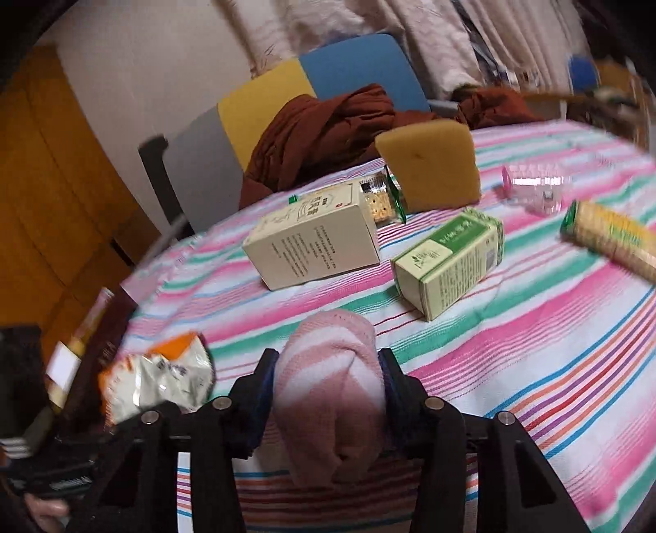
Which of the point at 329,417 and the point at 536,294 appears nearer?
the point at 329,417

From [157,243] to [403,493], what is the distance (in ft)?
3.569

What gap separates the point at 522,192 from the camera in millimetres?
151

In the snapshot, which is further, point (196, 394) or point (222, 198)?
point (222, 198)

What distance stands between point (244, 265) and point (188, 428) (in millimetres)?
216

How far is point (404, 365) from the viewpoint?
0.117 meters

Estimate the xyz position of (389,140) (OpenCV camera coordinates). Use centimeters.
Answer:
(5.2, -12.1, 17.8)

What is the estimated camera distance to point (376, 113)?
12.00 inches

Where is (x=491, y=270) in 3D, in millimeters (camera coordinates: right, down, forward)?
(103, -11, 133)

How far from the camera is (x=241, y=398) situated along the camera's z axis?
0.249ft

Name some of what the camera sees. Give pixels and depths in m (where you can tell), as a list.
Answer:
- yellow sponge (431, 164): 0.174 m
- small green box (451, 258): 0.115 m
- small biscuit packet (381, 197): 0.209 m
- beige carton (316, 242): 0.175 m
- cracker pack (611, 238)
- snack bag (160, 377): 0.130 m

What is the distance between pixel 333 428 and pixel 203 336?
0.169m

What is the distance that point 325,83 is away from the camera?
678mm

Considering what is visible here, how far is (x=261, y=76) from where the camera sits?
2.256 ft

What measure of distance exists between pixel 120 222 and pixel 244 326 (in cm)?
147.4

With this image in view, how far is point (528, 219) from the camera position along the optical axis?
0.147 metres

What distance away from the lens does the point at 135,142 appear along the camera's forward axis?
3.120 feet

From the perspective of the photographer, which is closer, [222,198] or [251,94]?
[251,94]
